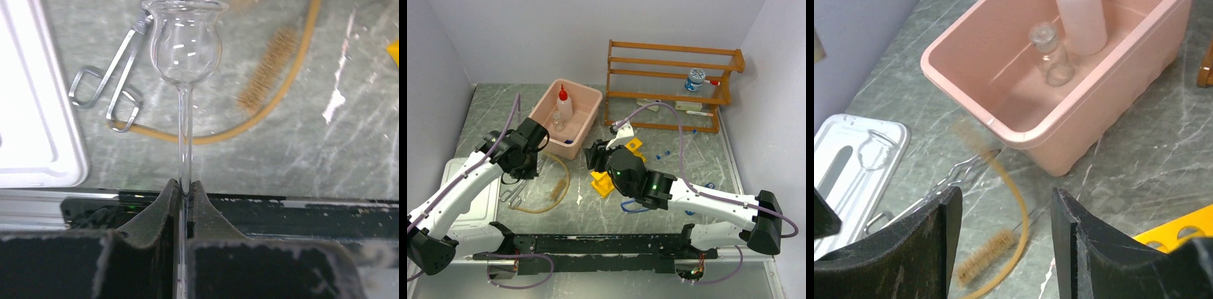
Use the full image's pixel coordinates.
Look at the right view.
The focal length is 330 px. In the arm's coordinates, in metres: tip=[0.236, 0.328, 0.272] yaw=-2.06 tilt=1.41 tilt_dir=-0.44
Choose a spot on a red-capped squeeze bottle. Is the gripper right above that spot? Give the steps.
Red-capped squeeze bottle: at (1080, 15)
Going straight down, the gripper lands at: (1094, 288)
Offset right in the image: about 0.032 m, after correcting for the viewing angle (in raw pixels, the point is left of the landing spot)
Offset up in the image: about 0.327 m
Image right, in the arm's axes = (cos(yaw), sin(yaw)) = (cos(-2.06), sin(-2.06)) = (-0.470, -0.883)
Image up, in the arm's axes = (-sin(yaw), cos(yaw)) = (0.883, -0.470)
Move = offset right * image right + offset up * image up = 0.032 * (-0.470, -0.883) + 0.327 * (0.883, -0.470) = (0.274, -0.182) m
New position = tip + move = (0.236, 0.328) + (0.274, -0.182) = (0.510, 0.146) m
Distance to move = sqrt(0.274^2 + (-0.182)^2) = 0.329 m
Lined up (within 0.02 m)? 0.329 >= 0.02, so no
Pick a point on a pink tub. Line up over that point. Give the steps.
Pink tub: at (1124, 96)
Going straight down, the gripper lands at: (1094, 288)
Offset right in the image: about 0.066 m
Offset up in the image: about 0.205 m
Image right, in the arm's axes = (cos(yaw), sin(yaw)) = (cos(-2.06), sin(-2.06)) = (-0.470, -0.883)
Image up, in the arm's axes = (-sin(yaw), cos(yaw)) = (0.883, -0.470)
Move = offset right * image right + offset up * image up = 0.066 * (-0.470, -0.883) + 0.205 * (0.883, -0.470) = (0.150, -0.155) m
New position = tip + move = (0.236, 0.328) + (0.150, -0.155) = (0.386, 0.173) m
Distance to move = sqrt(0.150^2 + (-0.155)^2) = 0.216 m
Lined up already (within 0.02 m)? 0.216 >= 0.02, so no
